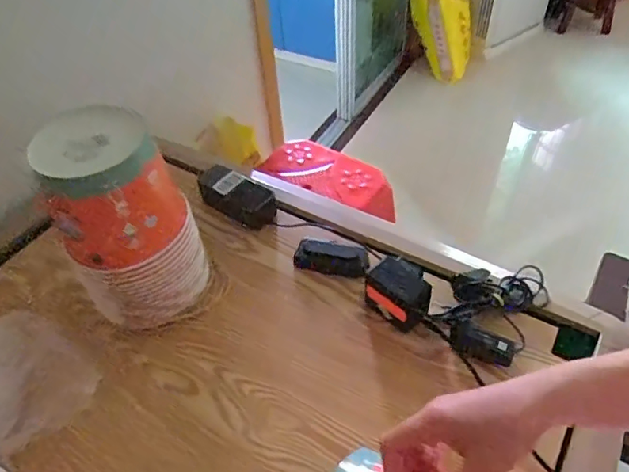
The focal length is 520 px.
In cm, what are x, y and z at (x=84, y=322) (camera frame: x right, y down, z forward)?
(-31.5, 11.9, 71.0)

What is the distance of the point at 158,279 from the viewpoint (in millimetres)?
647

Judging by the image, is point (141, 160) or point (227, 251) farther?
point (227, 251)

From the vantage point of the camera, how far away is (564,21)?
252.1cm

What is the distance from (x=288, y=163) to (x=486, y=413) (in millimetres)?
905

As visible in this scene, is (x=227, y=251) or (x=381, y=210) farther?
(x=381, y=210)

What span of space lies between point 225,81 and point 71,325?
3.207ft

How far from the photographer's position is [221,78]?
1501mm

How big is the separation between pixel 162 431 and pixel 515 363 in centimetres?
43.1

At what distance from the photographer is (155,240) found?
0.605 metres

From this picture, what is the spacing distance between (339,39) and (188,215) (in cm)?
188.0

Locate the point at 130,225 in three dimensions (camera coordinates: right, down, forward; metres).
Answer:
(-0.205, -0.012, 0.575)

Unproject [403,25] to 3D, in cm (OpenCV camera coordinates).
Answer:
(40.2, -95.0, 233.9)

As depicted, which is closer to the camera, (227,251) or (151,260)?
(151,260)

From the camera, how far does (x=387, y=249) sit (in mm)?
780

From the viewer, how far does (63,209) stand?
1.849ft

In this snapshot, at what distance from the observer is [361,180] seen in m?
1.138

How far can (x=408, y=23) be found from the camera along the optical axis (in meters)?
2.327

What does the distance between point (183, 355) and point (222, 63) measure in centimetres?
104.2

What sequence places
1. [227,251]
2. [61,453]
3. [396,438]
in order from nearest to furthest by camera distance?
[396,438] → [61,453] → [227,251]

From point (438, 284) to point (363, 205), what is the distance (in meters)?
0.443

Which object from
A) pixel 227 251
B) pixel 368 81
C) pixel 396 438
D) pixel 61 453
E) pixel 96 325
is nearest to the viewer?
pixel 396 438

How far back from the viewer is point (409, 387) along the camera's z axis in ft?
2.037
